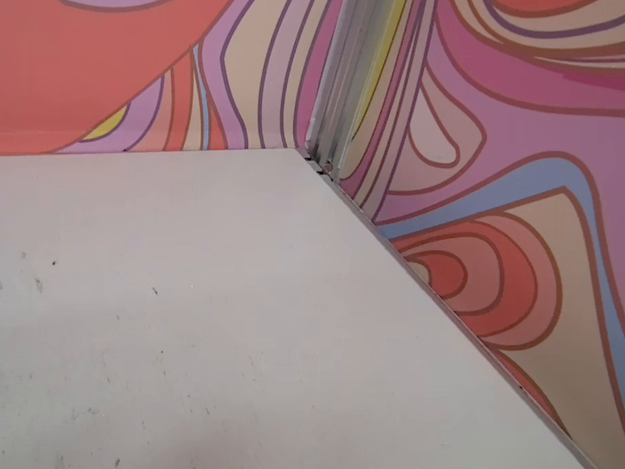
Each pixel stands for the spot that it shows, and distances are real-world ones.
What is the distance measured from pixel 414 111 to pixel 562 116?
0.468 feet

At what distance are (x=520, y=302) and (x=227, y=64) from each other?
13.26 inches

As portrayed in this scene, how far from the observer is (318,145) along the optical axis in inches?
22.03

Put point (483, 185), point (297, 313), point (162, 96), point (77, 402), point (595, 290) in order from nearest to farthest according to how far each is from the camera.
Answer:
point (77, 402) < point (297, 313) < point (595, 290) < point (483, 185) < point (162, 96)

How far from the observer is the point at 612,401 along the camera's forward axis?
344mm

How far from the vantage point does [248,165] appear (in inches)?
18.12

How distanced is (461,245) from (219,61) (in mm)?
286

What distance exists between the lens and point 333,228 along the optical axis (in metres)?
0.41

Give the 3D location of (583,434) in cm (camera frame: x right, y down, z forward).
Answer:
(18.6, 13.3, 36.1)

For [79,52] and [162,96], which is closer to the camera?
[79,52]

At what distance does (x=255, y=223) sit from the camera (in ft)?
1.27

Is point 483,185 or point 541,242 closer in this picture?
point 541,242

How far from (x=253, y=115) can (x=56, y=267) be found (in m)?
0.29

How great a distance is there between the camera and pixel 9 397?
0.21 meters

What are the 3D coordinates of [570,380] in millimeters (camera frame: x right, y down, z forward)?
(180, 99, 366)

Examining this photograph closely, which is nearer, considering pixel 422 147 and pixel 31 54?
pixel 31 54

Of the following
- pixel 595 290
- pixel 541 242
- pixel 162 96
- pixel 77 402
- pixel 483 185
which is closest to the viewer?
pixel 77 402

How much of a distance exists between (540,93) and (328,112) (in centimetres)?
23.2

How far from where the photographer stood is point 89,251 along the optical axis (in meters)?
0.30

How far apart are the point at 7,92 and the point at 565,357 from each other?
49.6 centimetres

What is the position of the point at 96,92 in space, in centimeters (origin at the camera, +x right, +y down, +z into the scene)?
(-21.0, -12.9, 41.1)

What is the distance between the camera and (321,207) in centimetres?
43.4

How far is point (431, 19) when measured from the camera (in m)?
0.44
